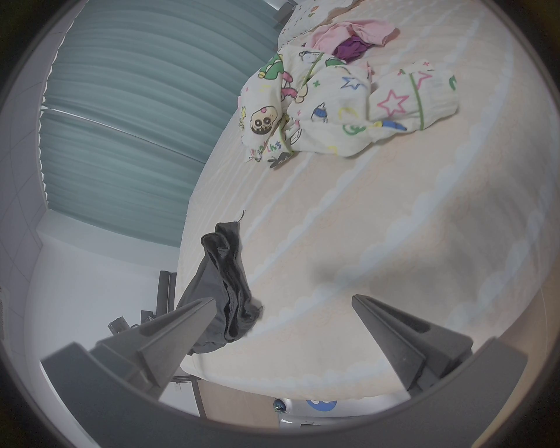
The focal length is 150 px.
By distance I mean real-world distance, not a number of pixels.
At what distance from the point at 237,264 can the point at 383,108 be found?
0.971ft

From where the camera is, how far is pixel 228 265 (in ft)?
0.816

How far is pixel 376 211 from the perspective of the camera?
0.378ft

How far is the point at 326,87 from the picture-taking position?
0.118 m

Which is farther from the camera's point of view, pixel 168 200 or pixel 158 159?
pixel 168 200

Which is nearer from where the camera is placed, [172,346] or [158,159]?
[172,346]

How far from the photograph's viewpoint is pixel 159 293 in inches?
66.50

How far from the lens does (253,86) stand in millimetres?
173

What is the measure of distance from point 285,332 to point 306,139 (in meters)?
0.242

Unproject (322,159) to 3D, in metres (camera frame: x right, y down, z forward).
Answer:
(0.054, -0.082, 0.180)

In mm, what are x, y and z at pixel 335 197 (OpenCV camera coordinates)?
(59, -28, 152)

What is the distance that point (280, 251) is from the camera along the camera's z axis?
19.5 cm

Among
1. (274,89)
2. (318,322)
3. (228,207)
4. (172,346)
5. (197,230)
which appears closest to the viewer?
(172,346)

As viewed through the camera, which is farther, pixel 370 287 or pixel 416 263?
pixel 370 287

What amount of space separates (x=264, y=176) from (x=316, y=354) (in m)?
0.281

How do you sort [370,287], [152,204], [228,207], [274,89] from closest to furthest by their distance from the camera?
[370,287] < [274,89] < [228,207] < [152,204]

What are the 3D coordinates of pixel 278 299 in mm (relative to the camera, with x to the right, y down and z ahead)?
(-2, 91, 173)

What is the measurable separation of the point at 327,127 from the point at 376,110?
0.171 ft

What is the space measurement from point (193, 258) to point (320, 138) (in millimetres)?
638

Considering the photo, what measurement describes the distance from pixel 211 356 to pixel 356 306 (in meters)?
0.377

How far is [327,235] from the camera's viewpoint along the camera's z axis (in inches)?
5.81

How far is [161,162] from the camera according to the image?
1.324m

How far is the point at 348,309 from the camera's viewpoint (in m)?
0.110
